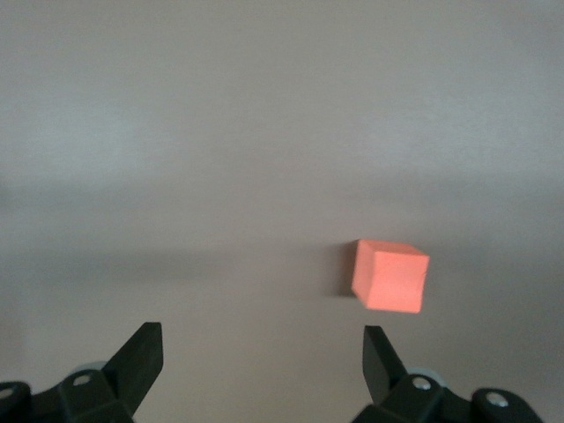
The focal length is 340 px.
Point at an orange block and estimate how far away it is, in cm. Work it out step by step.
Pixel: (390, 269)
Edge pixels: (354, 271), (423, 281)
Apparent span = sqrt((423 - 354)**2 + (281 - 271)**2) = 70 px
Real span ~ 7.7 cm
Distance = focal length * real span / apparent span = 340 * 7.7 / 70 = 37.4 cm
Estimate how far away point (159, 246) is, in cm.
40.0
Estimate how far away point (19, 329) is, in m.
0.408
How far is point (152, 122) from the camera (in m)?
0.378
